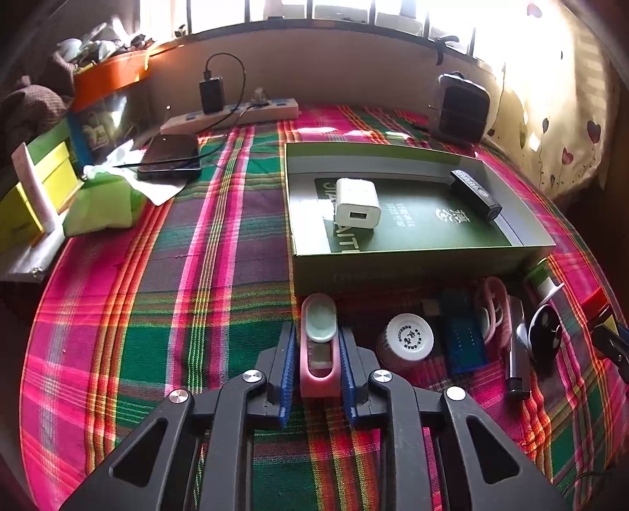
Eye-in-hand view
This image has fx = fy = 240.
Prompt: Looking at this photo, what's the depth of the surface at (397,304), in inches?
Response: I'd estimate 5.5 inches.

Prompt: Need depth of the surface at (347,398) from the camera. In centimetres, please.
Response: Roughly 7.5 centimetres.

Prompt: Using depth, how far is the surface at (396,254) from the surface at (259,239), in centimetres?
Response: Just about 9.8 centimetres.

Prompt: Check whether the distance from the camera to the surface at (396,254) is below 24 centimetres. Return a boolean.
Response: true

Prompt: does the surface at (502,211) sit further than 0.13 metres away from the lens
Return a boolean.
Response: true

